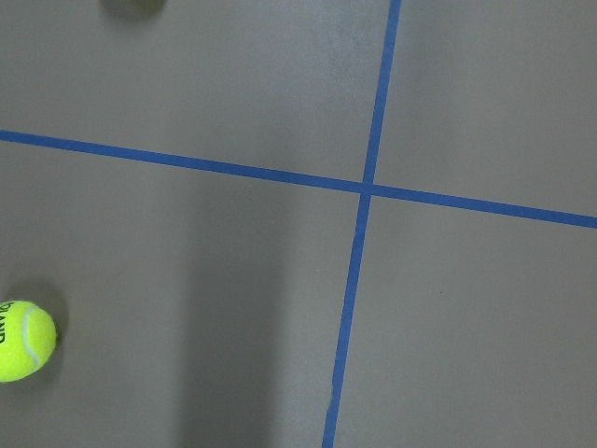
Question: Measure the straight-line distance from the surface at (147, 248) to the surface at (324, 51).
Answer: 25cm

Question: What distance is the surface at (324, 51) from the camera at?
Answer: I'd estimate 41cm.

Question: How distant is the surface at (316, 400) from the surface at (77, 204)?
Answer: Roughly 30cm.

Question: Camera distance of the surface at (77, 204)?
Answer: About 42cm.

Question: Tell me if the surface at (316, 400) is nearer to the camera than 60cm. Write 1 for yes and 0 for no.
Answer: 1

Question: More than 20cm between the camera and the surface at (182, 63)? Write 1 for yes and 0 for no.
Answer: 1

Question: I want to know how far the surface at (319, 49) is from the camera.
Answer: 41cm or so.

